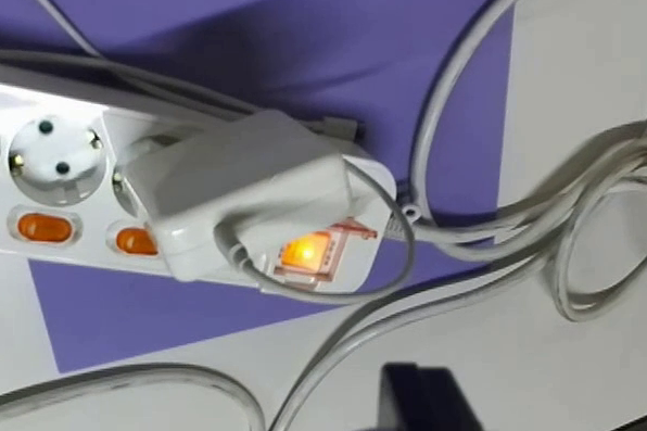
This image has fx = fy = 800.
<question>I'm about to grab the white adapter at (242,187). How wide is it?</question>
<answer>7.3 cm</answer>
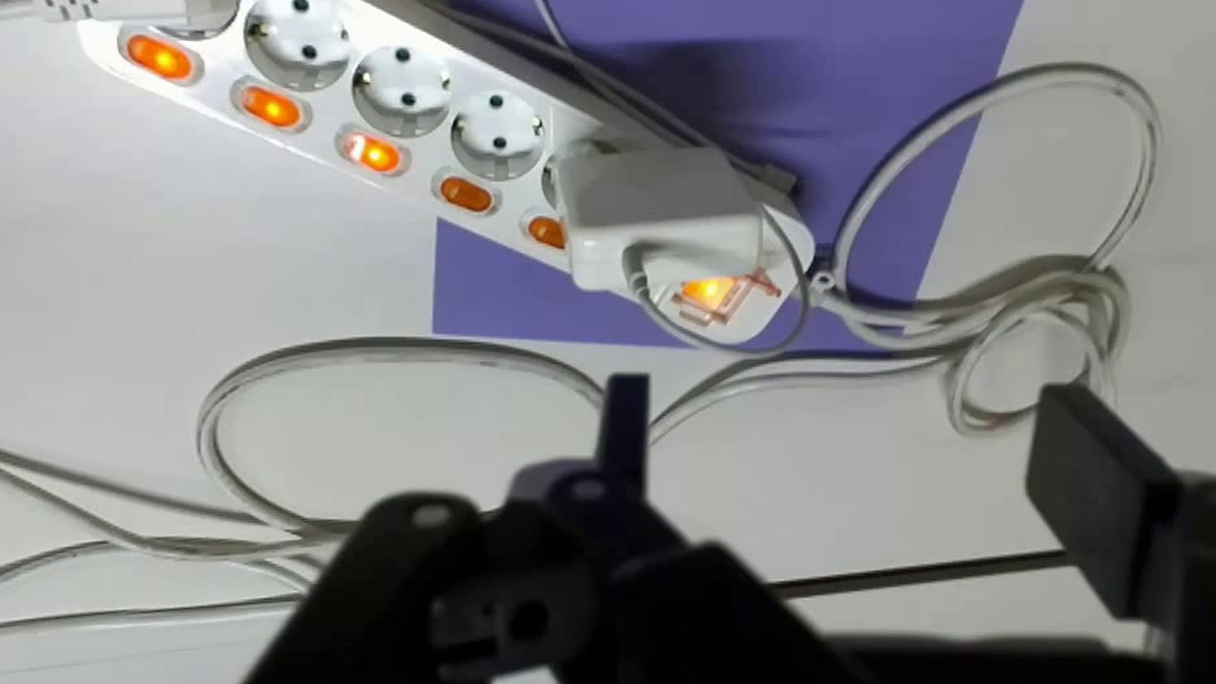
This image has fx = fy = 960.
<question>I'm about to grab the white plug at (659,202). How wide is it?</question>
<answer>7.3 cm</answer>
